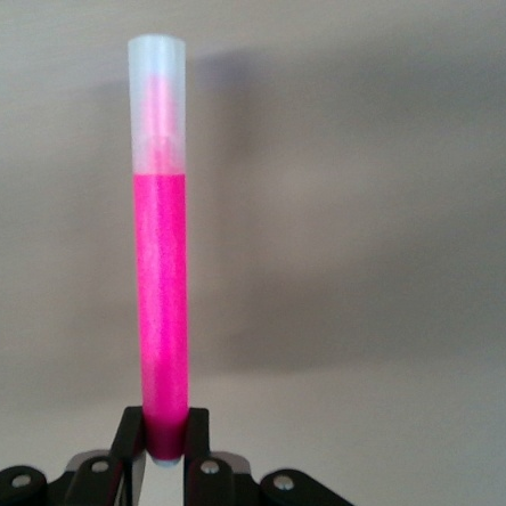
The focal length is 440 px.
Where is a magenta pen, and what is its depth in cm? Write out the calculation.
Position in the image: (161, 286)
Edges: (156, 35), (161, 460)
Span in pixels = √((161 − 156)² + (460 − 35)²) = 425 px
Actual span ≈ 13.0 cm
Distance from the camera = focal length × actual span / span in pixels = 440 × 13.0 / 425 = 13.5 cm
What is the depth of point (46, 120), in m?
0.17
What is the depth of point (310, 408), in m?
0.22
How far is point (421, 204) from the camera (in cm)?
17.2
